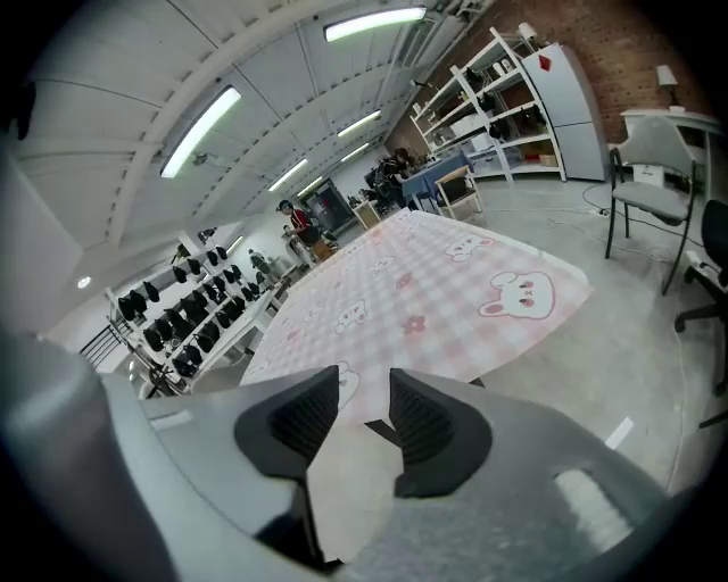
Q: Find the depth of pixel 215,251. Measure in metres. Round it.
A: 2.3
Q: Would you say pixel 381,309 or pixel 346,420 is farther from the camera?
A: pixel 381,309
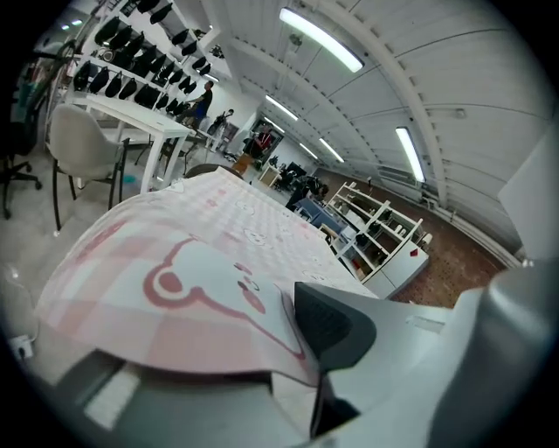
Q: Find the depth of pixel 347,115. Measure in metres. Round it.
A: 2.3
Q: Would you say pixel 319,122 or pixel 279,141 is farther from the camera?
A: pixel 279,141
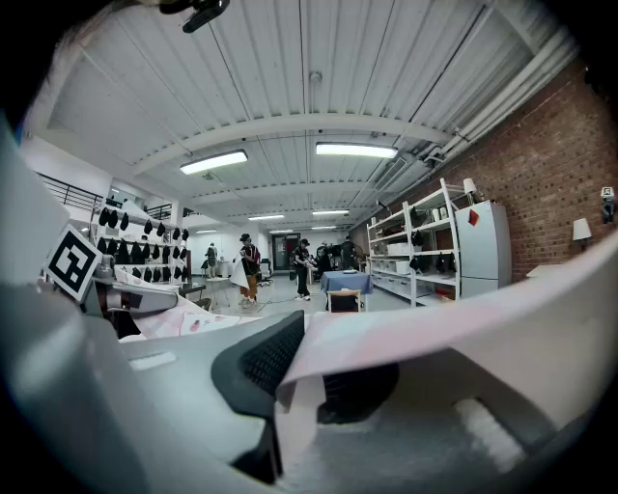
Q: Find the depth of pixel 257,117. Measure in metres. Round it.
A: 1.5
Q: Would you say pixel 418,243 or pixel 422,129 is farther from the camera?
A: pixel 418,243
